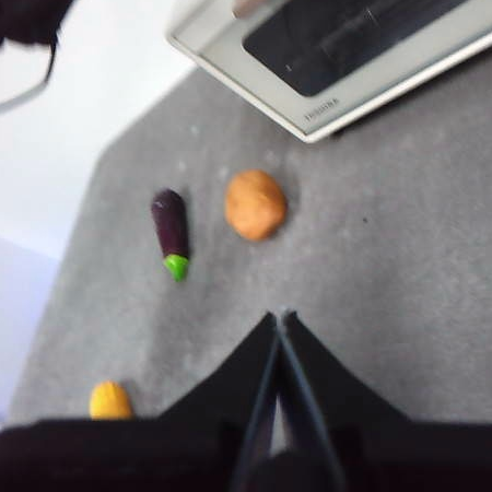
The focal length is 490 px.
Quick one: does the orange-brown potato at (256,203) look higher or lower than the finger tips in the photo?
Higher.

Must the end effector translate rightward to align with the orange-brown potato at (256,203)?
No.

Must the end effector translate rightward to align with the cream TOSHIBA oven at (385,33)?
Yes.

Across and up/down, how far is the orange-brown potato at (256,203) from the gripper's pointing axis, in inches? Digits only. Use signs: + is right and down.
(-1.1, 3.3)

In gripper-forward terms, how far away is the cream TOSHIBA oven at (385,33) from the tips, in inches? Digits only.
11.8

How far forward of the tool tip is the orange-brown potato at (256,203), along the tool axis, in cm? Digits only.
35.1

